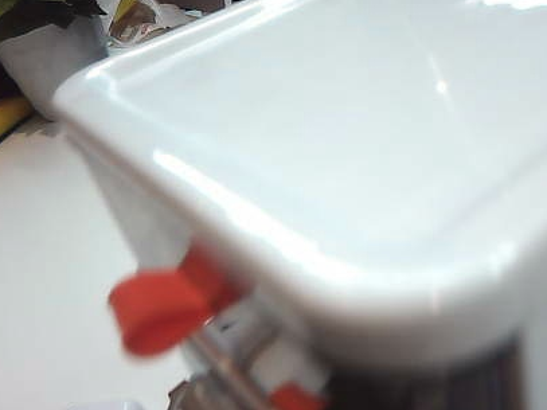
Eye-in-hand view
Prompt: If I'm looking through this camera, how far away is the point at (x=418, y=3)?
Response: Approximately 5.5 inches.

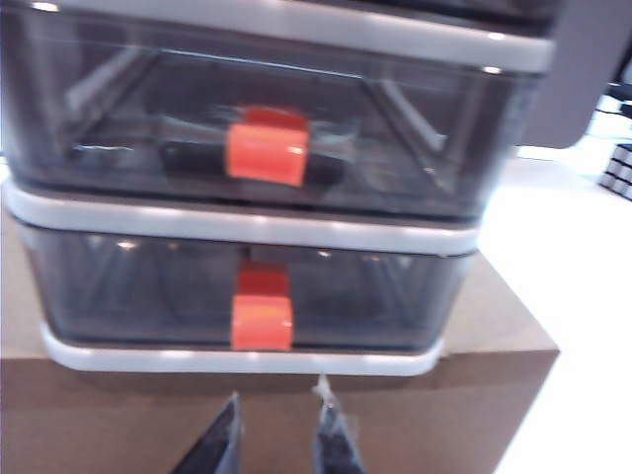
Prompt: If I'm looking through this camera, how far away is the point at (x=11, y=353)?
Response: Approximately 5.5 inches.

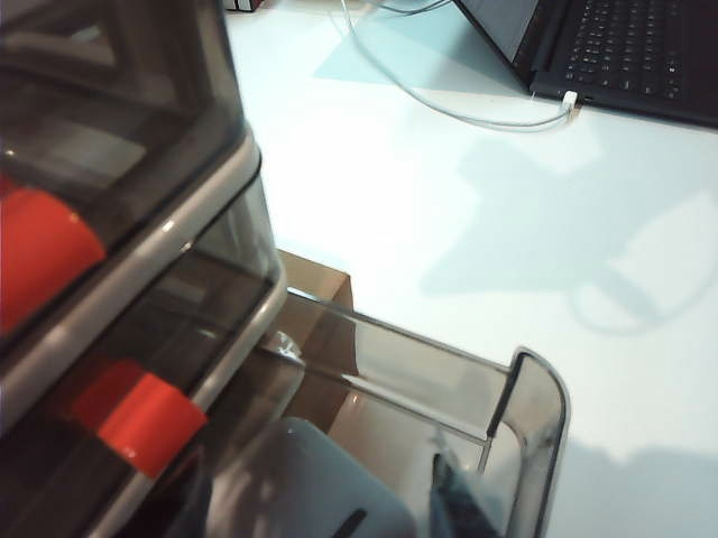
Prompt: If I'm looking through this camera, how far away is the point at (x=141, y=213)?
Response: Approximately 3.8 inches.

